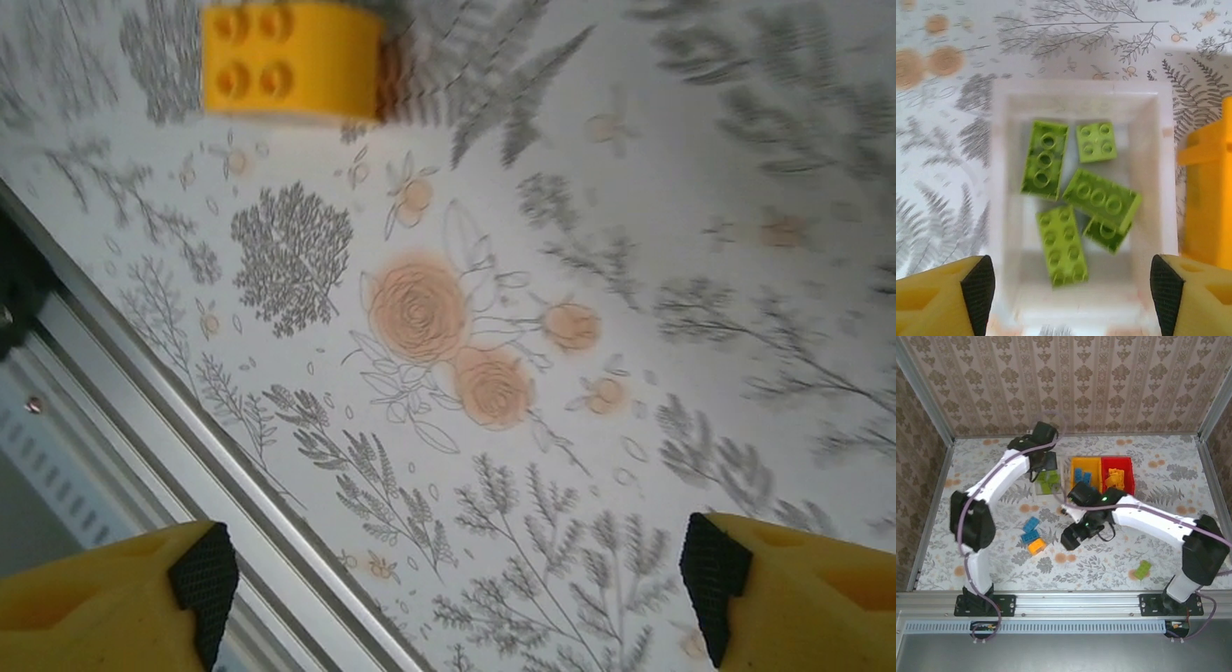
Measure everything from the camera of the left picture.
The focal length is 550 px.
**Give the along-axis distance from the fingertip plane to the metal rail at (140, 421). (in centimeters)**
16.1

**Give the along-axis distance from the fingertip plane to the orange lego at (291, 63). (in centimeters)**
11.5

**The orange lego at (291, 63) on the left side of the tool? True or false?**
true

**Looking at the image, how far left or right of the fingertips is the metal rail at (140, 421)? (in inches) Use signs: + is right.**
-6.2

